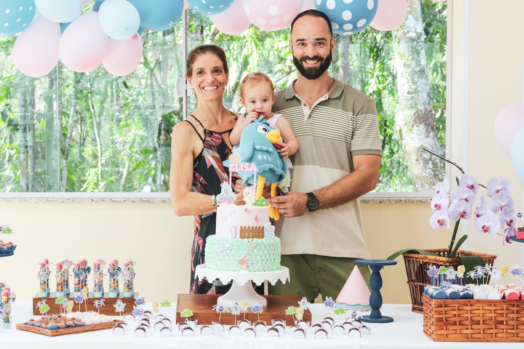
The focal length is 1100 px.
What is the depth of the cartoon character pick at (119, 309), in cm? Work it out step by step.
Edge pixels: (119, 298), (121, 318)
Actual size ≈ 5.9 cm
Size in the image = √((121 − 119)² + (318 − 298)²) = 20 px
Depth = focal length × actual size / size in the image = 1100 × 5.9 / 20 = 324.5 cm
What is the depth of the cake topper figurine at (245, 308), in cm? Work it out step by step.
Edge pixels: (245, 300), (243, 319)
Actual size ≈ 5.6 cm
Size in the image = √((245 − 243)² + (319 − 300)²) = 19 px
Depth = focal length × actual size / size in the image = 1100 × 5.6 / 19 = 324.2 cm
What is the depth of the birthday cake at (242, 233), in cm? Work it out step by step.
Edge pixels: (205, 246), (280, 246)
Actual size ≈ 22.1 cm
Size in the image = 280 − 205 = 75 px
Depth = focal length × actual size / size in the image = 1100 × 22.1 / 75 = 324.1 cm
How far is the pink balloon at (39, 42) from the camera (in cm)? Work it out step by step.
Edge pixels: (37, 15), (36, 77)
Actual size ≈ 20.8 cm
Size in the image = √((37 − 36)² + (77 − 15)²) = 62 px
Depth = focal length × actual size / size in the image = 1100 × 20.8 / 62 = 369.0 cm
